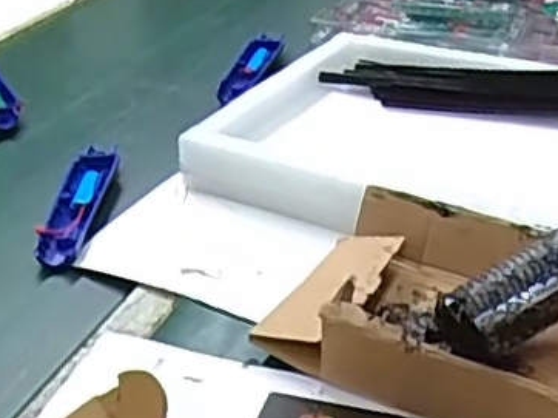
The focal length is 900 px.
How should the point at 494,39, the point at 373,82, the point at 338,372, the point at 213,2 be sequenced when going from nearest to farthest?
the point at 338,372 → the point at 373,82 → the point at 494,39 → the point at 213,2

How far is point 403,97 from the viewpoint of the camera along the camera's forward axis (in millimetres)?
793

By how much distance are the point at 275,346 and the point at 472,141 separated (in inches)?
13.65

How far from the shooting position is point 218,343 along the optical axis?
0.555 metres

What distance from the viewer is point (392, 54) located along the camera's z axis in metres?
0.839

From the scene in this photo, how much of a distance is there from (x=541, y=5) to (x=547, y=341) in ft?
1.682

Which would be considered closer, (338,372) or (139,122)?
(338,372)

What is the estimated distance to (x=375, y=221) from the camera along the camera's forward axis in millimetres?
613

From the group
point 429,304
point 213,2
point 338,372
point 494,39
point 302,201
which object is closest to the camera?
point 338,372

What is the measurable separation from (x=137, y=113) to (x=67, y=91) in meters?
0.115

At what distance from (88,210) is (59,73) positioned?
32.1 cm

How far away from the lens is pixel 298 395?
20.39 inches

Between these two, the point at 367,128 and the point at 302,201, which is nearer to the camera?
the point at 302,201

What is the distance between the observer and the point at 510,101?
29.72 inches

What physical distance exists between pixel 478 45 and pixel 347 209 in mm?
317

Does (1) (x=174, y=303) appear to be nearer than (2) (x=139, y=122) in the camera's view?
Yes

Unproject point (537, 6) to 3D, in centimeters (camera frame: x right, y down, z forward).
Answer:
(27.1, -21.2, 93.6)

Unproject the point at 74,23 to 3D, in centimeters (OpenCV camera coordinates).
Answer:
(-25.3, -22.9, 111.0)

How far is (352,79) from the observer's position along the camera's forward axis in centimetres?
81.4

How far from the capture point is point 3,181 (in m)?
0.737

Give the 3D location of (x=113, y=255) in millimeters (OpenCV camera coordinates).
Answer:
(-118, 33, 645)

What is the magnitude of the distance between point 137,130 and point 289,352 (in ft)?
1.106

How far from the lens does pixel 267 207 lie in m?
0.677
